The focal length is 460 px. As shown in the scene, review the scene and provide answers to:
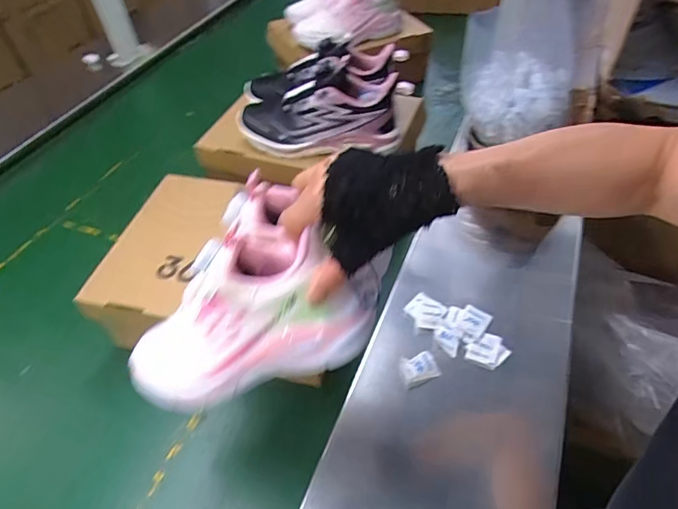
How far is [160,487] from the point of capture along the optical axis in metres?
0.515

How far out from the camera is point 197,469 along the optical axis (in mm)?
522

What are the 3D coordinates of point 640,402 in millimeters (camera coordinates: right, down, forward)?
(458, 225, 698)

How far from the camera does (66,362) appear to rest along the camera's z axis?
2.076ft

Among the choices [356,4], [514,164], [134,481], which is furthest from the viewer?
[356,4]

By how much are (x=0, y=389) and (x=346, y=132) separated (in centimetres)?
58.4

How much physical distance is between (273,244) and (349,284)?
0.257 ft

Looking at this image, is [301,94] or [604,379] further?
[604,379]

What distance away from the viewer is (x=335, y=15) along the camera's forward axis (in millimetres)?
936

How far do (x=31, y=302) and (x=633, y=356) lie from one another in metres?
0.916

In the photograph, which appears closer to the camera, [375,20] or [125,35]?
[375,20]

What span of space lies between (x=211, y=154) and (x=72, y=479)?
1.597ft

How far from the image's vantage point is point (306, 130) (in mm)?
674

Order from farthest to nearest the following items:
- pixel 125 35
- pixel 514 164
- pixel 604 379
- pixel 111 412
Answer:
1. pixel 125 35
2. pixel 604 379
3. pixel 111 412
4. pixel 514 164

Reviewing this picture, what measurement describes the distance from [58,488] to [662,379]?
843 mm

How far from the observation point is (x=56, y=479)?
0.554m

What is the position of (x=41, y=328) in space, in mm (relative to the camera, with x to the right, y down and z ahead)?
(-425, 105, 661)

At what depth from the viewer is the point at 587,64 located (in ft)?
3.459

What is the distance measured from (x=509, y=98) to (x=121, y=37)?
958mm

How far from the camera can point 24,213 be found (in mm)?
873

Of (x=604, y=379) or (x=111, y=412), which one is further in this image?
(x=604, y=379)

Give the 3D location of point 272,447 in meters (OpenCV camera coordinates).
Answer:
(-0.075, 0.219, 0.525)

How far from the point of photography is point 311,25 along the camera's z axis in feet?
3.209
